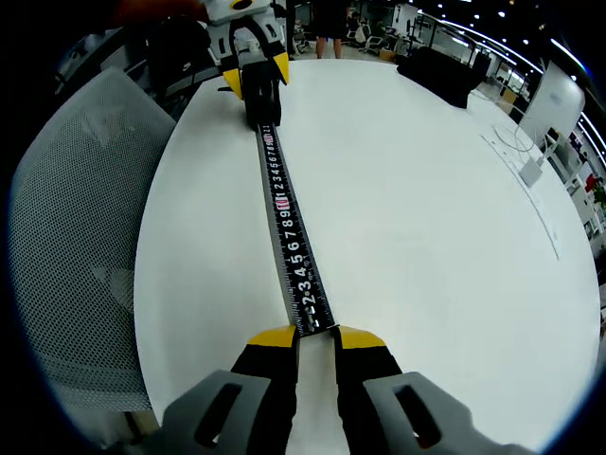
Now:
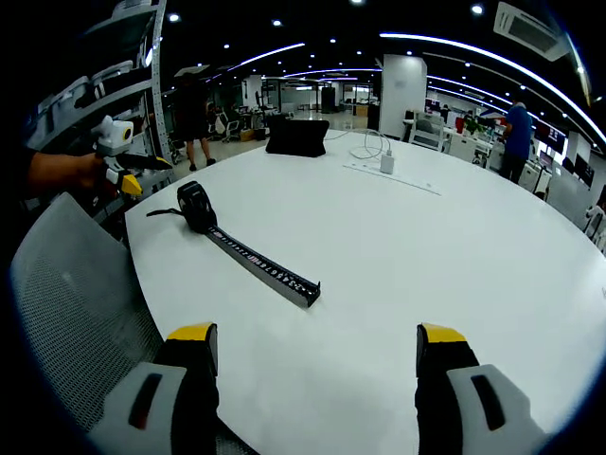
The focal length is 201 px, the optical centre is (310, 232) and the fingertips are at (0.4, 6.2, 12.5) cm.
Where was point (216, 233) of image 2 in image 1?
[267, 136]
